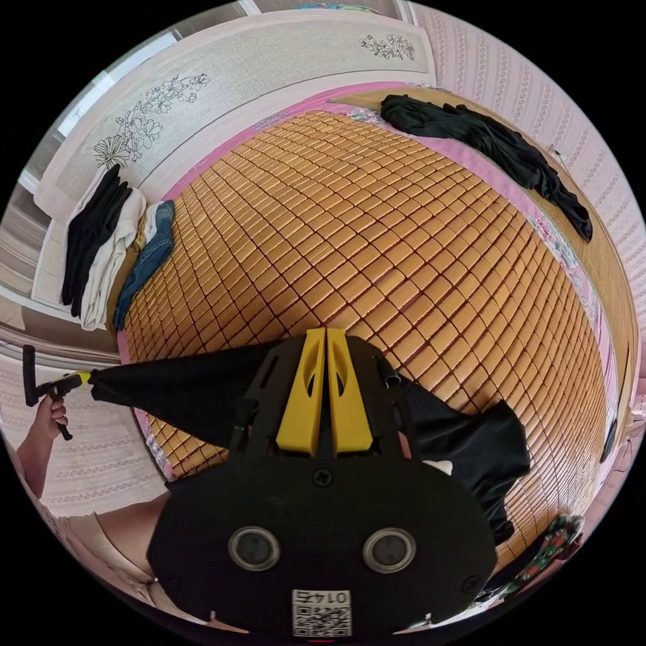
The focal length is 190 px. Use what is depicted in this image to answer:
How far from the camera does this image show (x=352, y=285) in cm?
27.6

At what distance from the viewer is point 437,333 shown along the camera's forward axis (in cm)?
24.3

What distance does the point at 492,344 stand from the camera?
22.4 cm

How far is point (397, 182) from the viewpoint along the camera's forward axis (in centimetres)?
30.1

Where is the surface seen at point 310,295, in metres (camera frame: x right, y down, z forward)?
(-0.020, -0.052, 0.285)

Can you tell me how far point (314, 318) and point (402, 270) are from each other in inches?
6.06

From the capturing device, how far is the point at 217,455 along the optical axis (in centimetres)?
26.8

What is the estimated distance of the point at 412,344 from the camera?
9.69 inches

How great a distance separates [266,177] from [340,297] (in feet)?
1.22

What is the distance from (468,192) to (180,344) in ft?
2.26

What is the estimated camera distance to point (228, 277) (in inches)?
12.68

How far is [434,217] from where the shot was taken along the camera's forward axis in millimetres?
275

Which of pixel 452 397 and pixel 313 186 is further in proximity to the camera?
pixel 313 186

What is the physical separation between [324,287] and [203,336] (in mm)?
238

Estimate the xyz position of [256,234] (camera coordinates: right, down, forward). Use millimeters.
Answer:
(-131, -184, 329)

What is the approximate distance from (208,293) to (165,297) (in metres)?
0.15

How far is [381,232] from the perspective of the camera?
284mm

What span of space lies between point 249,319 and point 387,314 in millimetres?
217

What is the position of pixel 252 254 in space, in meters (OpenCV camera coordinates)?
(-0.134, -0.140, 0.321)

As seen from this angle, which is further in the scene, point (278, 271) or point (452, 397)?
point (278, 271)
